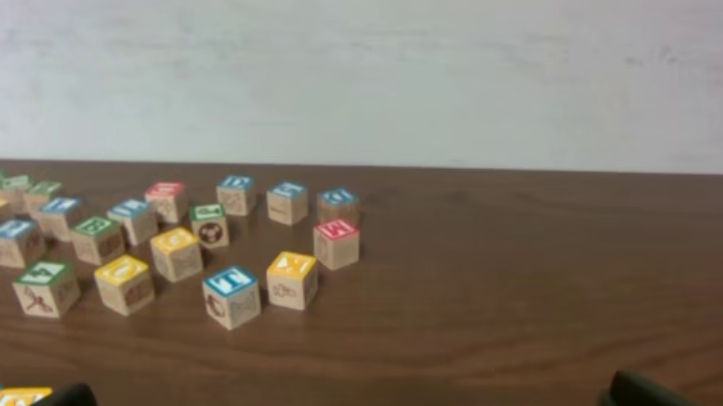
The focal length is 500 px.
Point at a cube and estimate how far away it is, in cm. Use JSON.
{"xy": [233, 305], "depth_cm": 35.0}
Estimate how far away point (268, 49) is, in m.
0.559
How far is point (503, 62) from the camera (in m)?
0.558
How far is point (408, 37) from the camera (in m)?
0.547
